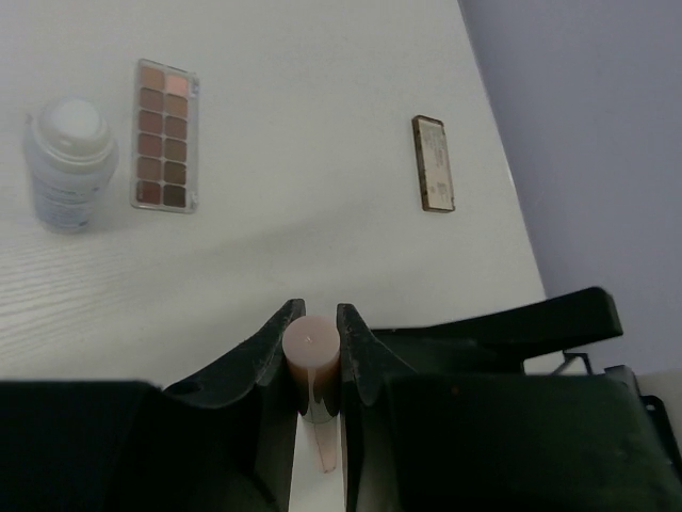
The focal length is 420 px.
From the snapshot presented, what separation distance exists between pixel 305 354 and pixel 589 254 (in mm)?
705

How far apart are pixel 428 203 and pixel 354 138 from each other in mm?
127

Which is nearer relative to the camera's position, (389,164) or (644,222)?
(389,164)

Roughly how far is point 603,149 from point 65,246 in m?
0.693

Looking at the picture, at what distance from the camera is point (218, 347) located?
0.360 m

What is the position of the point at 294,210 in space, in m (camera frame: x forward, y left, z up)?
(0.426, 0.043, 0.053)

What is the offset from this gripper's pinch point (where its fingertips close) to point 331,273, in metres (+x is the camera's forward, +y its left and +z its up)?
(0.290, 0.000, 0.005)

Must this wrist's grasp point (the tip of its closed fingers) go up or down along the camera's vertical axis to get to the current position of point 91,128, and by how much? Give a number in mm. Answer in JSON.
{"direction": "up", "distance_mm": 79}

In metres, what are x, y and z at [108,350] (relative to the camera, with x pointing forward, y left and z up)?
(0.312, 0.173, -0.066)

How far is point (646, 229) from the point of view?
1.968 ft

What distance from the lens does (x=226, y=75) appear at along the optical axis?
0.404 meters

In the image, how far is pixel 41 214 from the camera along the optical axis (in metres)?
0.271

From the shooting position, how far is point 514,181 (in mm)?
730

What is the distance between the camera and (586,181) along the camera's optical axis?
644 millimetres

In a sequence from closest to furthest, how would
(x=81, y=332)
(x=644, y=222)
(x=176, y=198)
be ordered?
(x=81, y=332) < (x=176, y=198) < (x=644, y=222)

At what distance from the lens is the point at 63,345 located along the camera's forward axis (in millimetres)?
297

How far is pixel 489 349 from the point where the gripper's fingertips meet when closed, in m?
0.088

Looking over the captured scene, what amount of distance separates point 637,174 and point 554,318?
552 mm

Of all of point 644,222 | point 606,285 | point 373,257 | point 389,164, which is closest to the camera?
point 373,257

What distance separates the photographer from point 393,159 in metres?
0.520

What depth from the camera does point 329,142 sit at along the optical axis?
0.466m

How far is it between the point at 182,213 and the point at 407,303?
0.891 ft

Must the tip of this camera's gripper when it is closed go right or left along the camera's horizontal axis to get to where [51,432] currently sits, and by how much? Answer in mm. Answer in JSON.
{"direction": "left", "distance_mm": 16}

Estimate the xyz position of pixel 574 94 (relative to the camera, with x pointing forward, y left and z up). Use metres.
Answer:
(0.626, -0.361, 0.255)

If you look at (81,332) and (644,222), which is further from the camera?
(644,222)

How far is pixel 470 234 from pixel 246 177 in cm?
33.3

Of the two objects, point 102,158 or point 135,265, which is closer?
point 102,158
